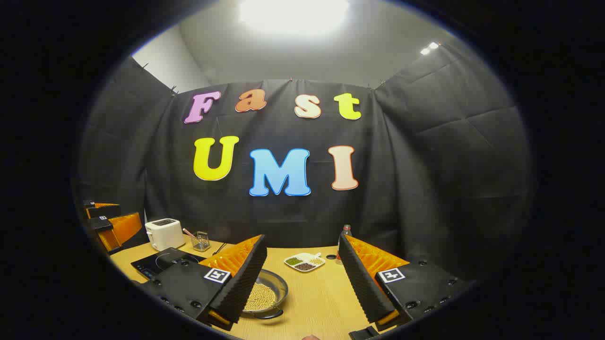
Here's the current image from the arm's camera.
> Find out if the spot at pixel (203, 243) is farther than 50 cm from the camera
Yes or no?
yes
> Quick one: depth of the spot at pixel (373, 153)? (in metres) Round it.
I'd estimate 0.89 m.
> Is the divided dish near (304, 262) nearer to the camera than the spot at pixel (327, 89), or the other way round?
The divided dish near (304, 262) is nearer.
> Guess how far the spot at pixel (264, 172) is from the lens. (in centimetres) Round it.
It's about 87 cm away.
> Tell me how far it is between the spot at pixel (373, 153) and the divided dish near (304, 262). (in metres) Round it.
Roughly 0.81 m.
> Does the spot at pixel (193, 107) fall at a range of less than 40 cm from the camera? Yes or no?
no
